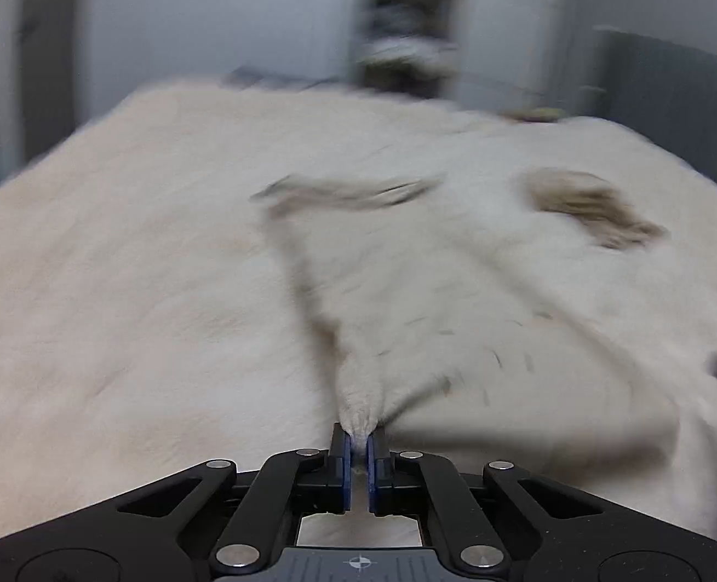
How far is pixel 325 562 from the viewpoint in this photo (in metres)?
0.05

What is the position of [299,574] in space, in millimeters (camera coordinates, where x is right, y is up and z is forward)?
(-9, -42, 51)

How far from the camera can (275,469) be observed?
0.09m

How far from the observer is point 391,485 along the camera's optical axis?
3.66 inches

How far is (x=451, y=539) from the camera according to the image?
59 mm

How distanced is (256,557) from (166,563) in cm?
1.5

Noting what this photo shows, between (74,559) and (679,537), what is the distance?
106mm

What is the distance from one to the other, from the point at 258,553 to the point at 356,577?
1.6 centimetres

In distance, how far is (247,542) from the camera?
5.8cm

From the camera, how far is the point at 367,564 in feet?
0.18

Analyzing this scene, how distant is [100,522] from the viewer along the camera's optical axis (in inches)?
2.17

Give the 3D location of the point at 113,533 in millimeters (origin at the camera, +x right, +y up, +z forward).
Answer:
(-44, -41, 53)

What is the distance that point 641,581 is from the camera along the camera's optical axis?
4.0 centimetres

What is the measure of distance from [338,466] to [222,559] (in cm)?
5.2

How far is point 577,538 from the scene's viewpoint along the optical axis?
0.05 meters

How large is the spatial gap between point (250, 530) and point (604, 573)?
0.06 metres

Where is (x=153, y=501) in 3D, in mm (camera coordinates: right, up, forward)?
(-43, -42, 70)
